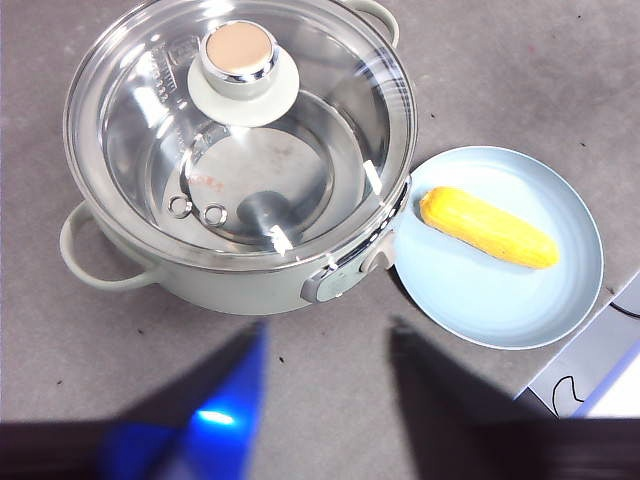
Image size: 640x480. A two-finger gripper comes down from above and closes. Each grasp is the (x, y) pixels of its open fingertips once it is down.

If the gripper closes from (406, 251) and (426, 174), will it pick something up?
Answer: No

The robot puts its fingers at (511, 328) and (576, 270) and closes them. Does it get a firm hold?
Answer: No

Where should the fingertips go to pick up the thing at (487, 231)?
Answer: [[475, 274], [493, 196]]

